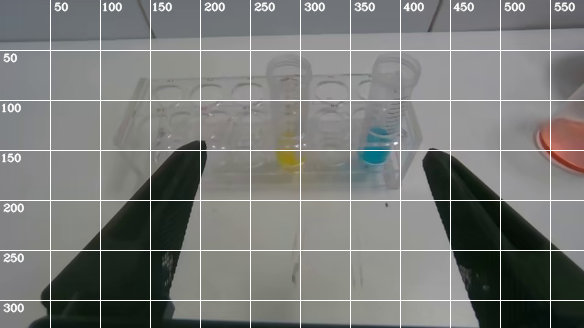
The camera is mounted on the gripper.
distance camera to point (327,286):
236 millimetres.
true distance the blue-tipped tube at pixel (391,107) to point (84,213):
285 millimetres.
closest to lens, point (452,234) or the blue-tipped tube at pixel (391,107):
Point (452,234).
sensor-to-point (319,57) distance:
398 millimetres.
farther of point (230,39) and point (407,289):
Point (230,39).
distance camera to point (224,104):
259 millimetres.
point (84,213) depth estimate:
275 millimetres.
